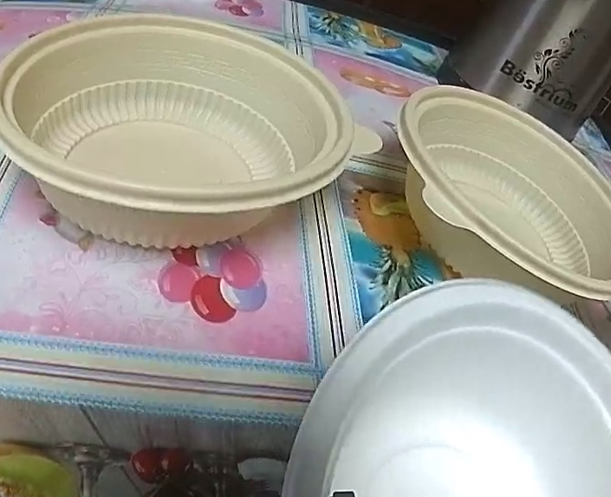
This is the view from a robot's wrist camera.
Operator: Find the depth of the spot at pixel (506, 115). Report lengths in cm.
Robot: 29.3 cm.
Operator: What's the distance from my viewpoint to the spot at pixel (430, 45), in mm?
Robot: 483 mm.
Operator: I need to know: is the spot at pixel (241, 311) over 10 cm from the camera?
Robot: Yes.
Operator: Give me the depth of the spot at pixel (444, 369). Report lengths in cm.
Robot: 14.2 cm.
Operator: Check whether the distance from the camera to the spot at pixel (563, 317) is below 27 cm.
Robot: Yes.
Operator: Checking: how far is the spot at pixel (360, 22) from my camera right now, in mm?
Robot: 456 mm.
